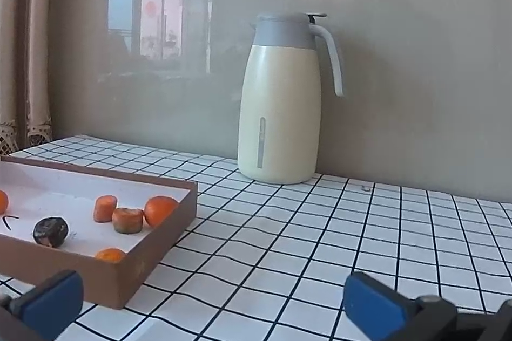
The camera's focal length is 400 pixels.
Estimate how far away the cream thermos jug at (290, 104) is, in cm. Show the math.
True span ≈ 27.0 cm
Edge pixels: (282, 183), (301, 13)
Apparent span = √((301 − 282)² + (183 − 13)²) = 171 px
Depth = focal length × true span / apparent span = 400 × 27.0 / 171 = 63.2 cm
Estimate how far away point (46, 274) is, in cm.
32.8
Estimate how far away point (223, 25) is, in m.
0.731
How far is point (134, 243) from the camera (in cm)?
43.1
